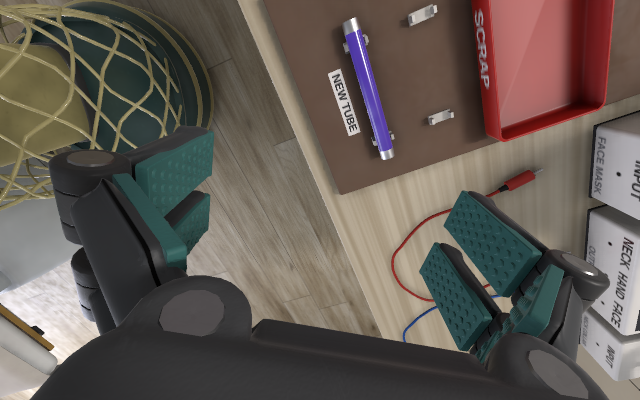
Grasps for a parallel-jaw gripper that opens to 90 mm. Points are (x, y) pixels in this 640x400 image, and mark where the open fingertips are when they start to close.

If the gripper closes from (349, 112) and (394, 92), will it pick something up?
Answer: Yes

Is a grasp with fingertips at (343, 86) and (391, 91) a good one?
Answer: Yes

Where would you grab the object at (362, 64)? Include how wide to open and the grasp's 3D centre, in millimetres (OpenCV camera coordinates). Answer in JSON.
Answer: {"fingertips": [[352, 101], [386, 88]], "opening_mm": 38, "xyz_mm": [52, -112, 284]}

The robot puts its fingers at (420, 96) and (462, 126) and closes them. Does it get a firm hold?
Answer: Yes

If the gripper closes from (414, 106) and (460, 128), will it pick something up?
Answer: Yes

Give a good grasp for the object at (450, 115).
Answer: [[413, 126], [465, 106]]

